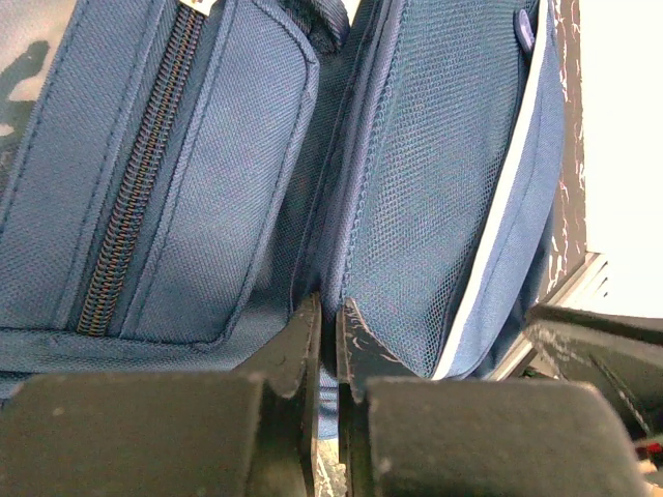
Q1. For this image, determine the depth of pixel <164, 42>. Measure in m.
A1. The distance between the lens and pixel <164, 42> is 0.110m.

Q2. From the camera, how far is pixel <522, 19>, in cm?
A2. The camera sees pixel <522, 19> at a depth of 18.9cm.

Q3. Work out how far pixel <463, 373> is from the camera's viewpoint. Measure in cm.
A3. Looking through the camera, pixel <463, 373> is about 21.6cm away.

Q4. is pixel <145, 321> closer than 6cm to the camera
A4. no

